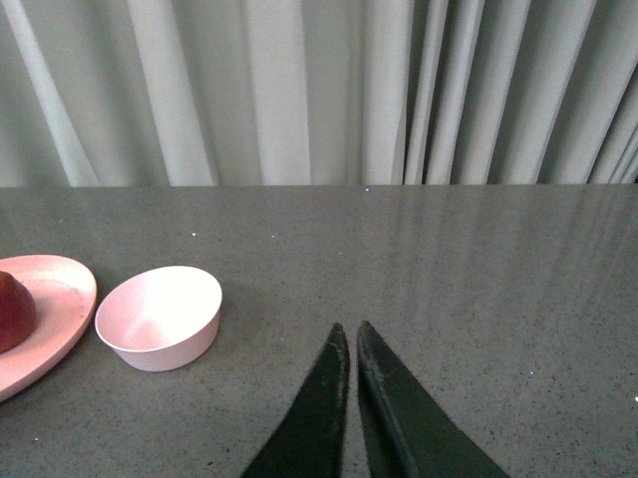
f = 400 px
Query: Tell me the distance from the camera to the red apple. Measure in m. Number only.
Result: 0.388
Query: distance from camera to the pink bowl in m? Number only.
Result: 0.426
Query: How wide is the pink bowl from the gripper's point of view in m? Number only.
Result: 0.118
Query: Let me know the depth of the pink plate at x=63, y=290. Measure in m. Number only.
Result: 0.466
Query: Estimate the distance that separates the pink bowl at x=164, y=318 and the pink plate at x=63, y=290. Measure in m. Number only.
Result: 0.145
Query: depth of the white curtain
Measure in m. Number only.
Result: 0.627
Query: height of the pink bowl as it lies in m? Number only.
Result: 0.040
